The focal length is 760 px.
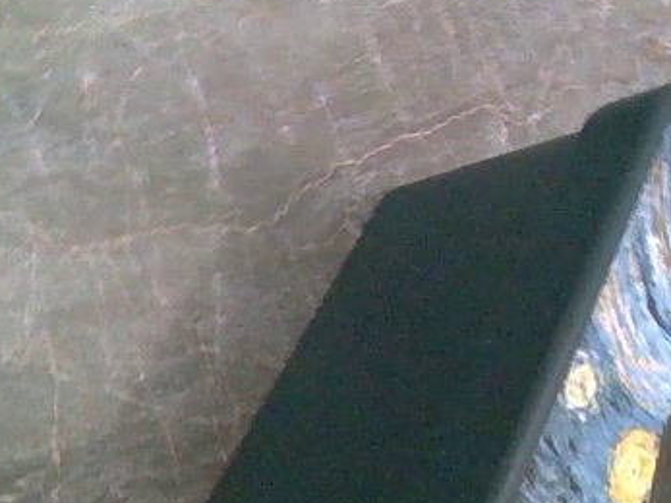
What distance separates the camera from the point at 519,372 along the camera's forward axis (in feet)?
0.304

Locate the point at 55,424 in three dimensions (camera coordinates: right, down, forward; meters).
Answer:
(-0.047, 0.029, 0.130)

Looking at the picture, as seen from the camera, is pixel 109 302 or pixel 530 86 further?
pixel 530 86

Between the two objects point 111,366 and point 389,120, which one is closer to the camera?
point 111,366

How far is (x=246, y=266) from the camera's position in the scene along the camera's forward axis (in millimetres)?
152

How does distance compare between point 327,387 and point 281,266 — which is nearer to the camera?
point 327,387

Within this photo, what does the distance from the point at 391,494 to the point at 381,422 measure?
14 mm

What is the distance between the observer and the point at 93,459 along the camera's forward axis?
13.3cm

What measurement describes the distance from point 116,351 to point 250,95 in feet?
0.187

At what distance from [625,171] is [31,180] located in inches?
3.78

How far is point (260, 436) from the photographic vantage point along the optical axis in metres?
0.138

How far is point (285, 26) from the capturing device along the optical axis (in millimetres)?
164

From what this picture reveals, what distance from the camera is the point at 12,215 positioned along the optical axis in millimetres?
132

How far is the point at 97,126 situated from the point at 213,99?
2.3cm

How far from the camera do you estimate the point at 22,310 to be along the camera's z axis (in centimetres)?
13.0

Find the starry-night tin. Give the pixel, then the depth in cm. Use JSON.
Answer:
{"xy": [434, 351], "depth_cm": 11.0}

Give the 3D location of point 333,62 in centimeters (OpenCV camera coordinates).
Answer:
(0.0, -4.1, 16.9)

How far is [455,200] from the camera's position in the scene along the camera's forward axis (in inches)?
5.38
